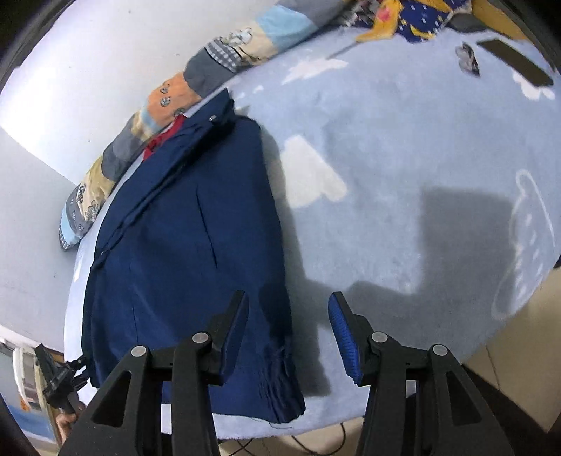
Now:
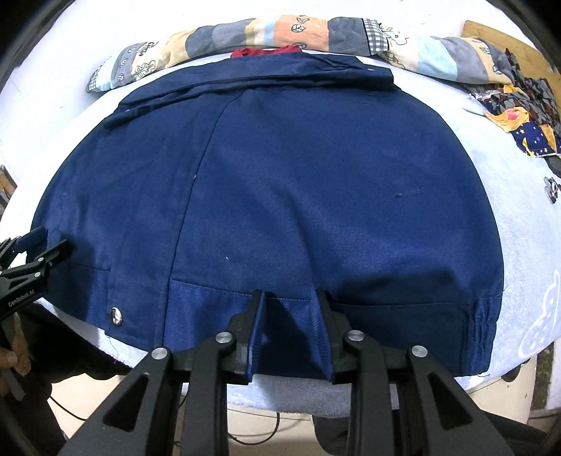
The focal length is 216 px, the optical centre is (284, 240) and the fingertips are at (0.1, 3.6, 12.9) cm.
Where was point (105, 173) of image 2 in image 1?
[109, 310]
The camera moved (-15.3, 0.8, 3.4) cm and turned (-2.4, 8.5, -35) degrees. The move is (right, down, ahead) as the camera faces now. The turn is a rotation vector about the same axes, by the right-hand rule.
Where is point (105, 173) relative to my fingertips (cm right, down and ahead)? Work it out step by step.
In image 1: (109, 310)
Lens distortion: too large to triangulate
Depth ≈ 17.0 cm
Right of the camera ≈ -20.0 cm
Down from the camera ≈ -7.5 cm
Offset = (right, down, depth) − fingertips = (-20.0, -7.5, 17.0) − (0.1, 3.6, 12.9) = (-20.1, -11.1, 4.1) cm
Between the fingers? no
